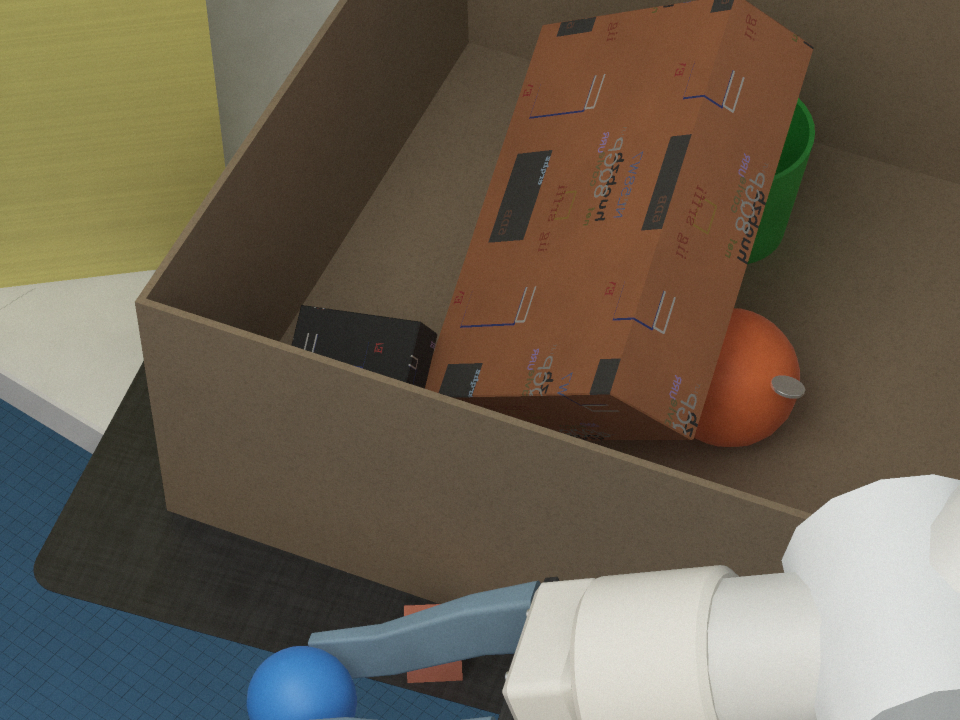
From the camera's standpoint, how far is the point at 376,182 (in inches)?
74.64

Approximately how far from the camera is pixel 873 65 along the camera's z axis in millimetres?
1850

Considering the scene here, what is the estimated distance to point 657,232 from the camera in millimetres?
1639

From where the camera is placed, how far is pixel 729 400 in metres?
1.711

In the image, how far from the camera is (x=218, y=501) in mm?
1720

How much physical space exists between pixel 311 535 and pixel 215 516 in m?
0.060

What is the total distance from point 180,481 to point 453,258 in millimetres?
236

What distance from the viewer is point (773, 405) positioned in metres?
1.719

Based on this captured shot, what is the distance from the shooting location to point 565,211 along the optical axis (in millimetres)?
1706

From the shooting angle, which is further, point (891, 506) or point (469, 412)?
point (469, 412)

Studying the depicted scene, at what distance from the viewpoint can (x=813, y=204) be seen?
188.2 cm

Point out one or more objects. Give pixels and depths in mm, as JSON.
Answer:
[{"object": "coin", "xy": [787, 387], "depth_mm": 1708}]

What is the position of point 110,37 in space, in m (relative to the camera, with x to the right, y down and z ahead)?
(-0.198, -0.173, 1.723)

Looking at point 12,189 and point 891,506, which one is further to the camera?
point 12,189

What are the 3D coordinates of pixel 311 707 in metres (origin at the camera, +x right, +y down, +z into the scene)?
(-0.064, 0.133, 1.228)

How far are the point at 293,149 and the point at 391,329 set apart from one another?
116mm

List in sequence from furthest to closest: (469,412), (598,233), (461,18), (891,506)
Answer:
1. (461,18)
2. (598,233)
3. (469,412)
4. (891,506)

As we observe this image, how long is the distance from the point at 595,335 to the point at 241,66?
425mm
